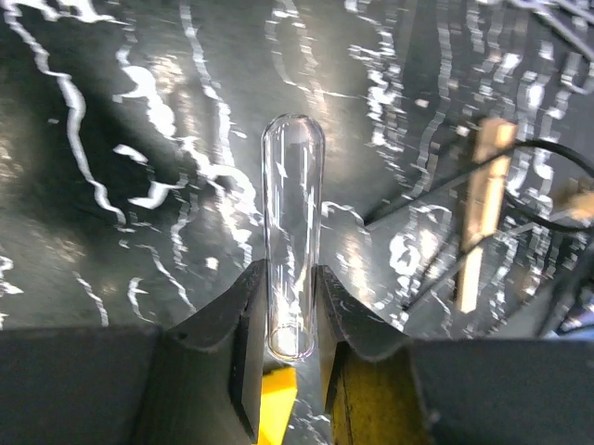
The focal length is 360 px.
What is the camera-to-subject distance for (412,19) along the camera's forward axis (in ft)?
0.627

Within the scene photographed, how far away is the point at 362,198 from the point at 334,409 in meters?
0.148

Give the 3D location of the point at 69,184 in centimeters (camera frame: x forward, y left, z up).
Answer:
(14.1, 9.0, 1.6)

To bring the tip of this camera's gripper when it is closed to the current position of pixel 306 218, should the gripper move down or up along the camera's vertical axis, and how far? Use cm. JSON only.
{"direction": "up", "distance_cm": 2.2}

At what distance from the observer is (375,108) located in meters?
0.202

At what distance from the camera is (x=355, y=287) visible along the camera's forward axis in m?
0.255

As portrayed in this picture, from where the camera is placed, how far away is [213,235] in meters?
0.182

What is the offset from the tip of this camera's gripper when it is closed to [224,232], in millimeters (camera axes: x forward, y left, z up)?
(35, 36, 16)

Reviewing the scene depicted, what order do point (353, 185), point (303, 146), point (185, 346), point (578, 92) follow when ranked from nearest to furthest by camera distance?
point (185, 346) → point (303, 146) → point (353, 185) → point (578, 92)

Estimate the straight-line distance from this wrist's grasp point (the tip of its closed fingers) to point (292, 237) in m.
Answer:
0.031

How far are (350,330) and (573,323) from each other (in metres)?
0.596

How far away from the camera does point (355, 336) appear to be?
0.253 feet

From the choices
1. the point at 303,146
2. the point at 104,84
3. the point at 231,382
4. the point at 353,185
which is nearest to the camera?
the point at 231,382

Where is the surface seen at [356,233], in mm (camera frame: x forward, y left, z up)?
(234, -38, -5)

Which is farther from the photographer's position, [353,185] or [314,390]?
[314,390]

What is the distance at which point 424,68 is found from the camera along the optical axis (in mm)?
208

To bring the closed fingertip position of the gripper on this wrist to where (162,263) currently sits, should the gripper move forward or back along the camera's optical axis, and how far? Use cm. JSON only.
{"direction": "forward", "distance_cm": 2.5}

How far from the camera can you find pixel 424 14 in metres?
0.193

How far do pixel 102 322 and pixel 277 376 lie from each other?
0.123m

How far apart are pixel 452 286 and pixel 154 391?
32.7 cm

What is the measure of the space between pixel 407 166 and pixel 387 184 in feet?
0.060

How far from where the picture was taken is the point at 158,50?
0.138 metres

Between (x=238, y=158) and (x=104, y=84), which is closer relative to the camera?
(x=104, y=84)

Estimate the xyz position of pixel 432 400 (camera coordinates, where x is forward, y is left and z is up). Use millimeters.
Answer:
(39, -15, -19)

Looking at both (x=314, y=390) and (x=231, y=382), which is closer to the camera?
(x=231, y=382)

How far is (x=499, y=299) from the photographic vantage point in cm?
38.7

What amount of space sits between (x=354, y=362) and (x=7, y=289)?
150 millimetres
